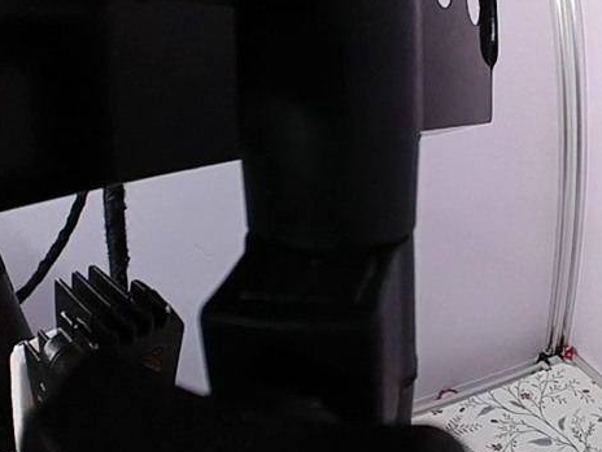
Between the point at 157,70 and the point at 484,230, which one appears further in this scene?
the point at 484,230

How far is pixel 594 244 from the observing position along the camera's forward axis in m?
0.539

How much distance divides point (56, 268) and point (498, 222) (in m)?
0.589

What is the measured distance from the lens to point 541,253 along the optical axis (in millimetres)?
600

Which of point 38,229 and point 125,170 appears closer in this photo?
point 125,170

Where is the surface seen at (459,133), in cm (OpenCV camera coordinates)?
(19.8, -11.7, 52.2)

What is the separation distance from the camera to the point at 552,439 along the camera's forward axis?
456 millimetres

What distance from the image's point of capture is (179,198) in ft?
1.636

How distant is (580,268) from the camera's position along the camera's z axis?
0.581m

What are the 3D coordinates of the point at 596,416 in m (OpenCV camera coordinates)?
(0.394, 0.258, 0.464)

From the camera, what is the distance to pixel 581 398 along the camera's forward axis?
19.78 inches

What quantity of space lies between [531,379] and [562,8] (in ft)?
1.758

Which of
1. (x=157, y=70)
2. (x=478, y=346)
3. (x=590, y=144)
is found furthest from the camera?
(x=478, y=346)

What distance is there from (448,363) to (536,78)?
1.443 feet

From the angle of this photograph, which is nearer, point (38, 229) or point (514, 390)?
point (38, 229)

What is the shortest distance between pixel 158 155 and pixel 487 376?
28.35 inches

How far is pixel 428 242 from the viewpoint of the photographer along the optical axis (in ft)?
1.851

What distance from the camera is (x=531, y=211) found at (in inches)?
22.58

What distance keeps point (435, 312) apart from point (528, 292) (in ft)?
0.542

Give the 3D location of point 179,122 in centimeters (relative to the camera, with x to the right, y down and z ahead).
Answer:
(-2.1, -1.7, 7.2)

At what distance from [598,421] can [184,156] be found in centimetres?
62.5

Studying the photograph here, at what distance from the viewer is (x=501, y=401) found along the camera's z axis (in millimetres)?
545

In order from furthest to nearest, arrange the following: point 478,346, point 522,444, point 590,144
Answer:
1. point 478,346
2. point 590,144
3. point 522,444
